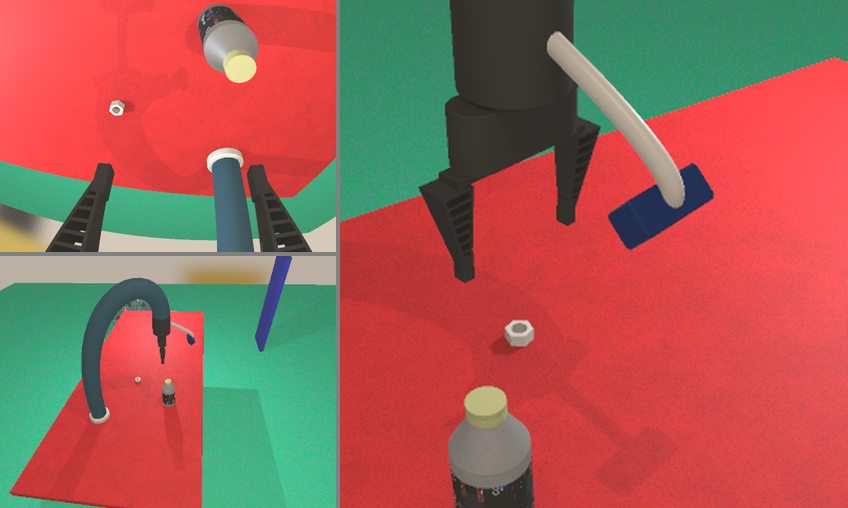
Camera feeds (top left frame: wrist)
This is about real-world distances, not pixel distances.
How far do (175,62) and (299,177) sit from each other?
1.802 feet

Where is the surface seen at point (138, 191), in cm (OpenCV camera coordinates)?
(-37.5, 81.4, 255.5)

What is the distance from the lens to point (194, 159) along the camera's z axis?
51.6 centimetres

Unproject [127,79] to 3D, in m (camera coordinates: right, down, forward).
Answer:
(-0.072, -0.081, 0.362)

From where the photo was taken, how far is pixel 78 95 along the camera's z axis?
0.390 metres

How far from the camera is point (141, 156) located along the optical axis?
20.44 inches

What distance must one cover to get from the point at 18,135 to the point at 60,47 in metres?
0.332

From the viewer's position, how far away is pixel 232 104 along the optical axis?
1.283ft

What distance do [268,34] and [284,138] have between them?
0.881 ft

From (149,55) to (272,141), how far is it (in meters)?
0.339

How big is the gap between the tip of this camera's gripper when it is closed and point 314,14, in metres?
0.324

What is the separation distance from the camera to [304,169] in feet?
1.799

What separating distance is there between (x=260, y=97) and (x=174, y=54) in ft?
0.595

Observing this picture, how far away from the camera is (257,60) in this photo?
32.1cm

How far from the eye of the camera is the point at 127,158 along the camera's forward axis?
0.527 metres

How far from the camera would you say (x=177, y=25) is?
0.952 feet

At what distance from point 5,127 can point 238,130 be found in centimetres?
60.0

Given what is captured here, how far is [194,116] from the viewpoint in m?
0.416

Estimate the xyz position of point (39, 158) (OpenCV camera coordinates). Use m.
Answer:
(-0.389, 0.098, 0.559)
